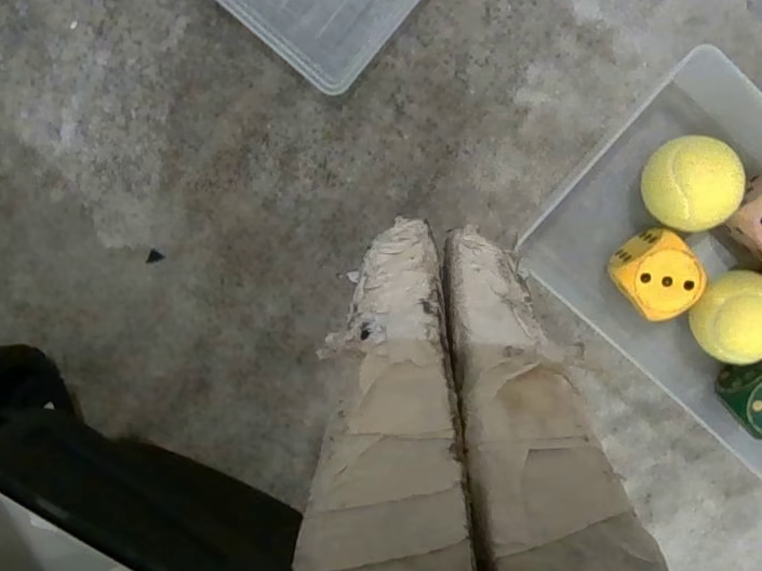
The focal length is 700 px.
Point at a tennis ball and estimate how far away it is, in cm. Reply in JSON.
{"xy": [695, 174], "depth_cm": 44.6}
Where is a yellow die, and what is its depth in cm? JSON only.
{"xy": [657, 274], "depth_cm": 46.5}
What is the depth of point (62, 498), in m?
0.33
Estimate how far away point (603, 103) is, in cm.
49.6
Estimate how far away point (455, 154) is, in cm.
51.0
